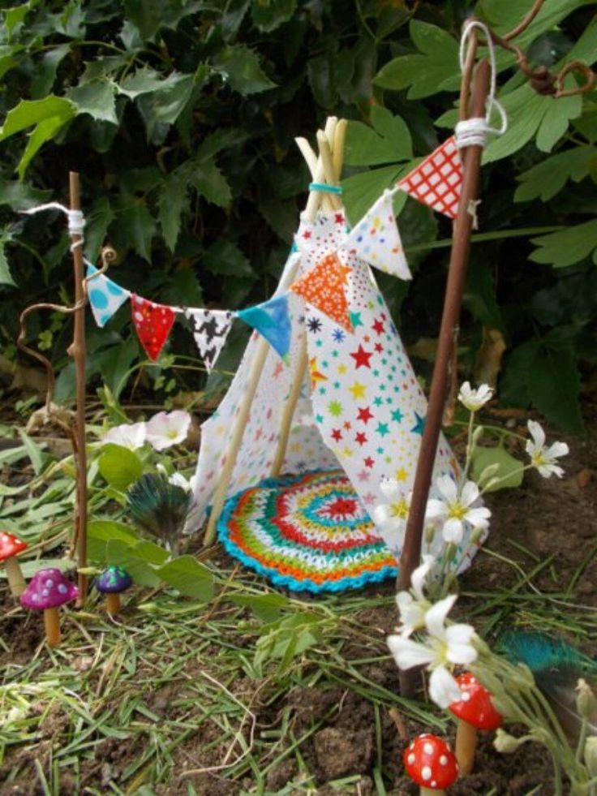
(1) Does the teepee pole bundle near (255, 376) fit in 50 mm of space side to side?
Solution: yes
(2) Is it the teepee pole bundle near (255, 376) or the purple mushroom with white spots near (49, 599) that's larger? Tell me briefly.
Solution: The teepee pole bundle, by longest dimension.
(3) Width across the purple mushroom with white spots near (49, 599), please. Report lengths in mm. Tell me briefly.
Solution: I'd say 22 mm.
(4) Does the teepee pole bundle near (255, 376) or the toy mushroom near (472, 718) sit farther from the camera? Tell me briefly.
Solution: The teepee pole bundle.
